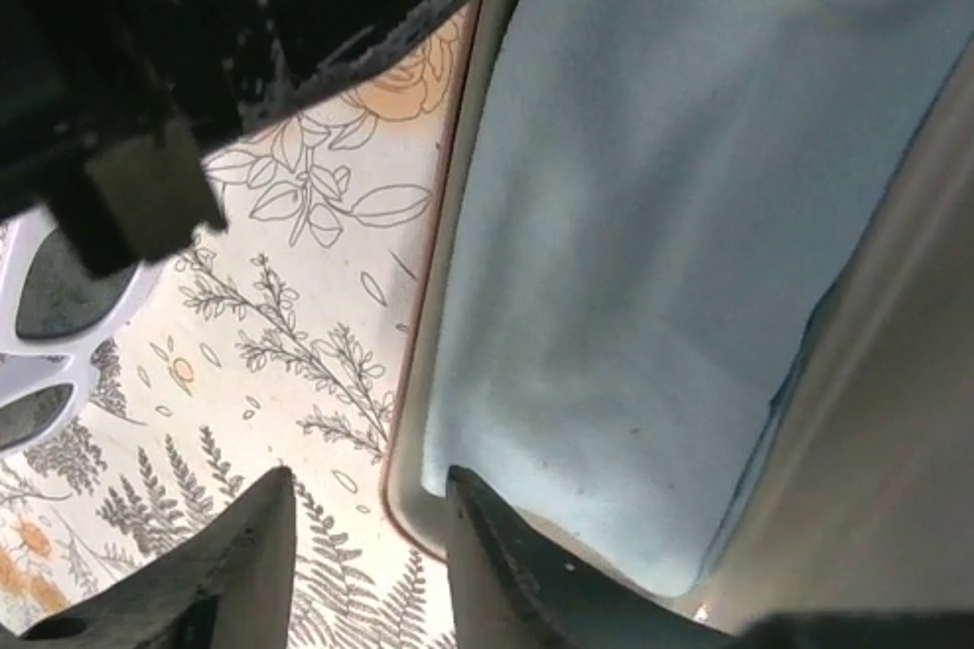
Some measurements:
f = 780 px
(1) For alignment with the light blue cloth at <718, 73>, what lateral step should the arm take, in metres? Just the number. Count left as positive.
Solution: -0.056
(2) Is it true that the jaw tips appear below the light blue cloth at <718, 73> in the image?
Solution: yes
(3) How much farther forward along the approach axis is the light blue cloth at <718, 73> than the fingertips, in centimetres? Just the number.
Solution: 3.3
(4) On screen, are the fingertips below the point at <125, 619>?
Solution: no
